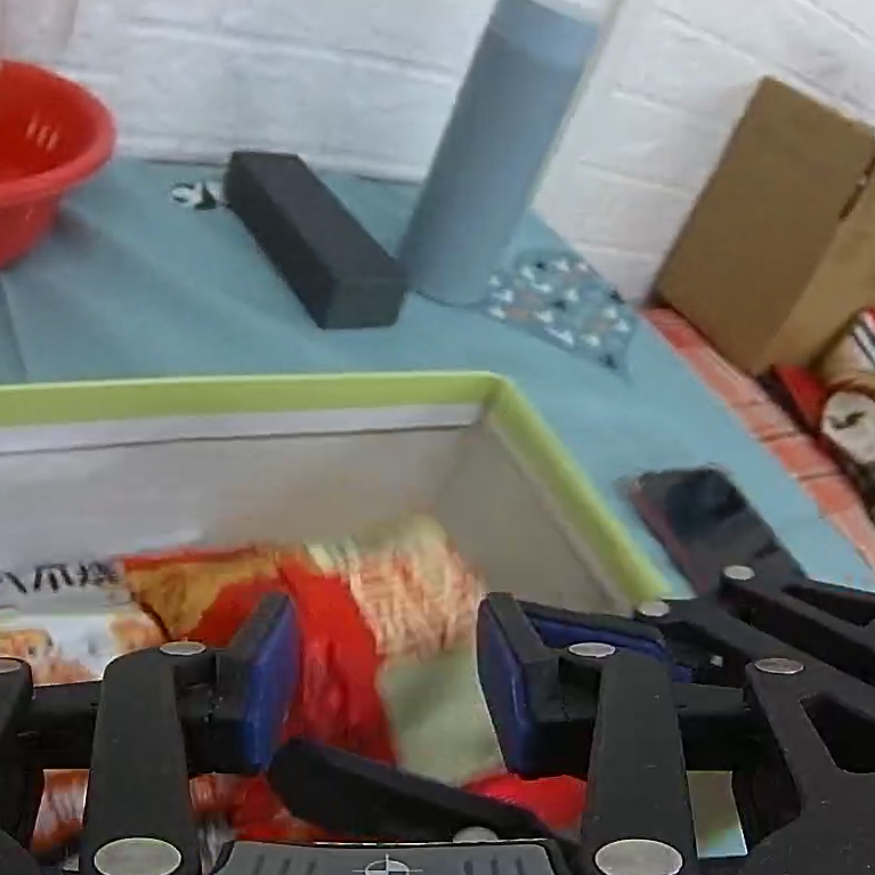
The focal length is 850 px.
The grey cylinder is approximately 2.2 inches in width.
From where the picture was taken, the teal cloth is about 15.9 inches away.
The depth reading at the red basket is 16.4 inches.
